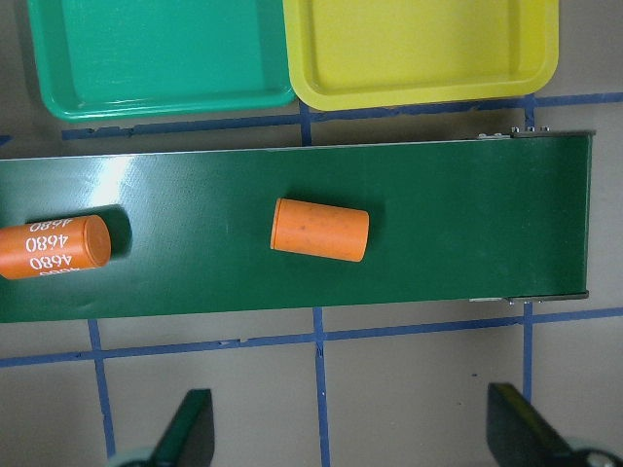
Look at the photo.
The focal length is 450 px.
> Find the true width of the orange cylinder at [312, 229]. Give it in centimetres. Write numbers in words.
Four centimetres
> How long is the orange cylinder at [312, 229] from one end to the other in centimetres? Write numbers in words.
Eight centimetres
